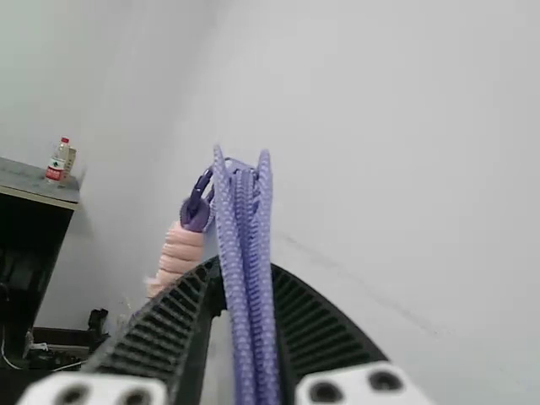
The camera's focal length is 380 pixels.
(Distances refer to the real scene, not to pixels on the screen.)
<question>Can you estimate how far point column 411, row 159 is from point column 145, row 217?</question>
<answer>1.02 metres</answer>
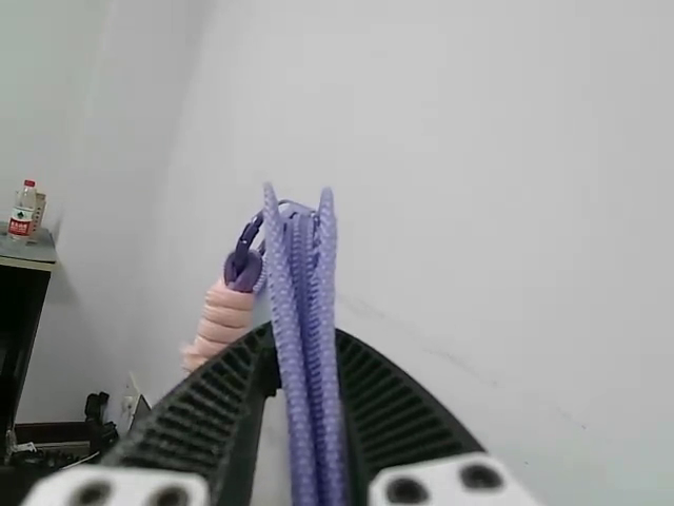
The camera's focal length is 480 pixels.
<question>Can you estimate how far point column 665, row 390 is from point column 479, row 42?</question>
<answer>0.44 metres</answer>
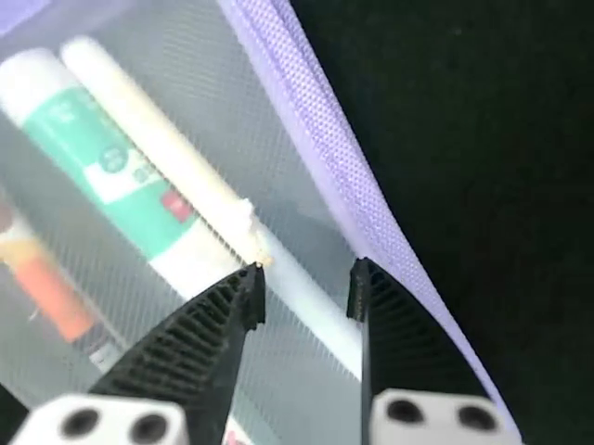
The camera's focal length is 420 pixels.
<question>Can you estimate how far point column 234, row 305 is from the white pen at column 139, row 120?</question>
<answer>0.08 metres</answer>
